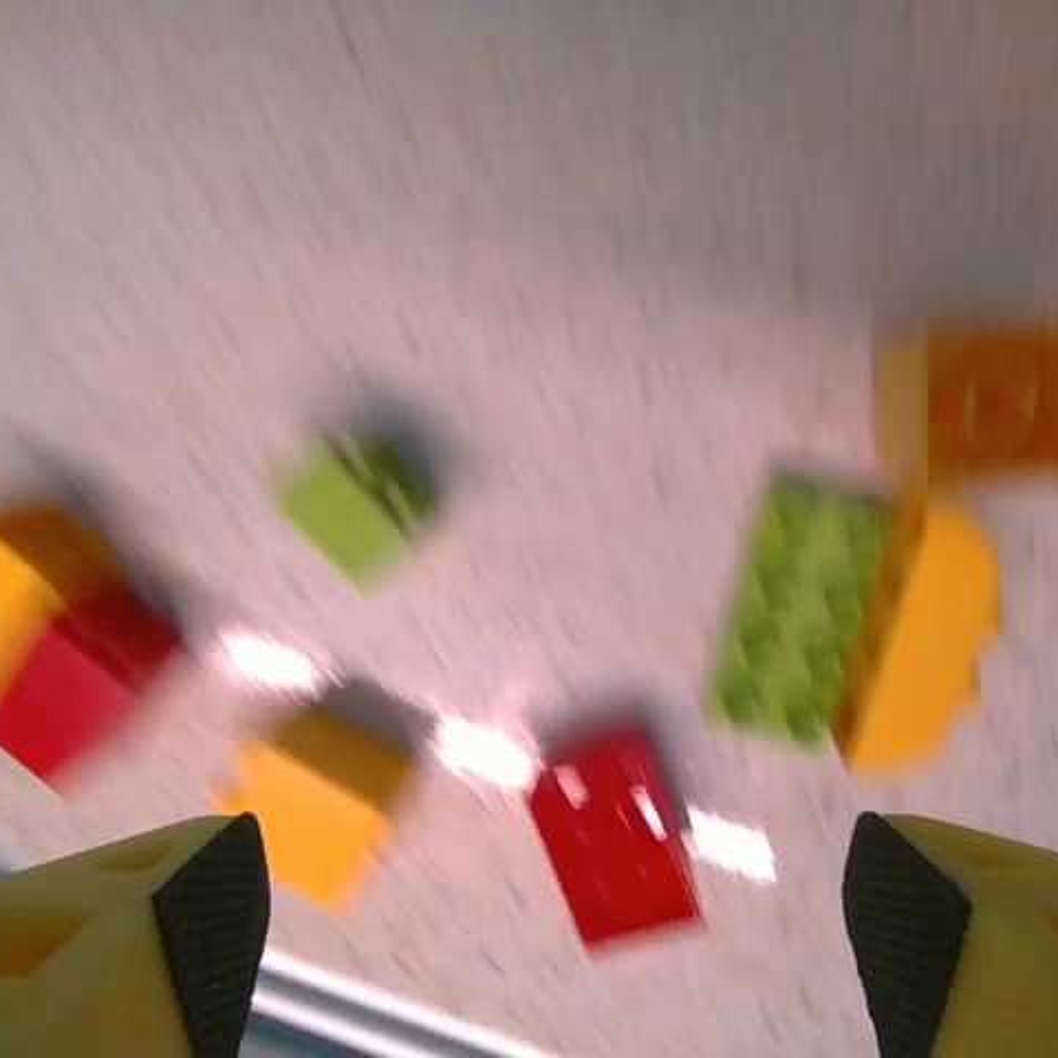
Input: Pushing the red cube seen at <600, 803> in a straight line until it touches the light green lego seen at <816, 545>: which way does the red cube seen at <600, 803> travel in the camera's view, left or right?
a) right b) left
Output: a) right
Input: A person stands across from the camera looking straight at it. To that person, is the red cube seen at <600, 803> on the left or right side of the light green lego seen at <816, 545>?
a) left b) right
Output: b) right
